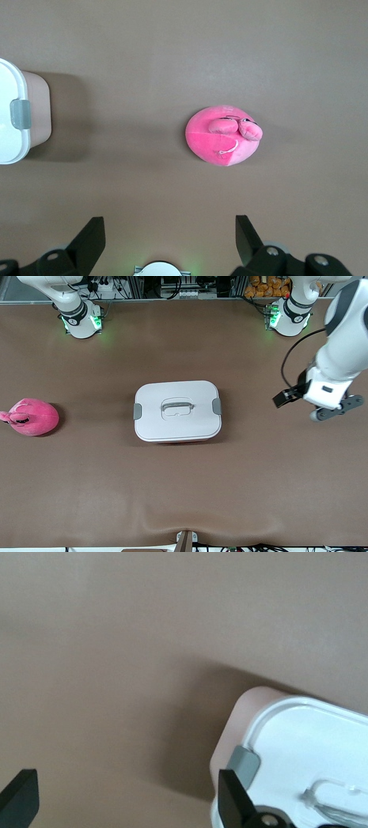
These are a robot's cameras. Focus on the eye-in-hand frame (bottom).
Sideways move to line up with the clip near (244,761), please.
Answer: right by 13.3 cm
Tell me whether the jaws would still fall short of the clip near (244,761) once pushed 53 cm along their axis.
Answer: no
